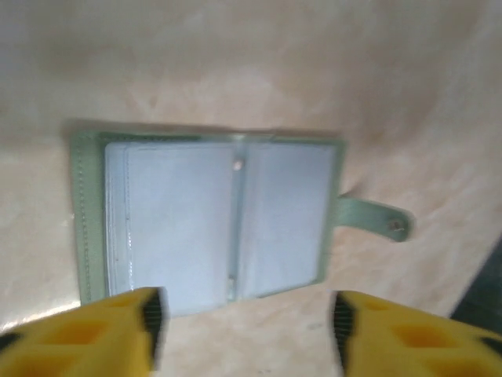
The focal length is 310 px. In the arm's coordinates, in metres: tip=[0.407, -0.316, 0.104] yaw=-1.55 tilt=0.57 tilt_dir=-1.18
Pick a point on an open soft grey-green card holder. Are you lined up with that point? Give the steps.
Open soft grey-green card holder: pixel (212, 224)
Going straight down, the gripper lands at: (168, 221)
Error right in the picture ≈ 0.023 m
Error up in the picture ≈ -0.003 m
Picture right, in the arm's axes = (cos(yaw), sin(yaw)) = (cos(-1.55), sin(-1.55)) = (0.021, -1.000)
Picture up, in the arm's axes = (-sin(yaw), cos(yaw)) = (1.000, 0.021)
Move = error right * picture right + error up * picture up = 0.023 * (0.021, -1.000) + (-0.003) * (1.000, 0.021) = (-0.003, -0.023) m
Goal = tip + move = (0.407, -0.316) + (-0.003, -0.023) = (0.404, -0.339) m
Length of the move = sqrt((-0.003)^2 + (-0.023)^2) = 0.023 m
Lined up (within 0.02 m)? 0.023 >= 0.02, so no
